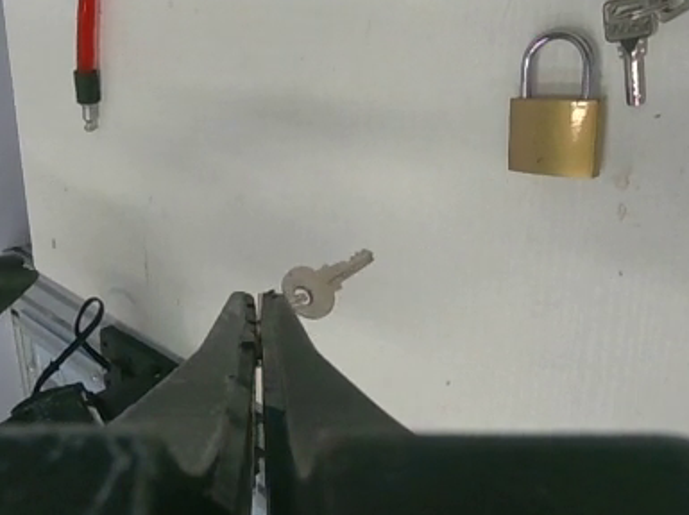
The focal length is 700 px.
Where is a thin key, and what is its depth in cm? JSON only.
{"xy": [629, 18], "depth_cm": 25.4}
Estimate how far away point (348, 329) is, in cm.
40.7
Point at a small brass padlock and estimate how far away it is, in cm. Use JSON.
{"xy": [557, 131], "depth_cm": 27.7}
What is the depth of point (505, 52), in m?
0.30
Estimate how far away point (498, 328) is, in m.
0.33
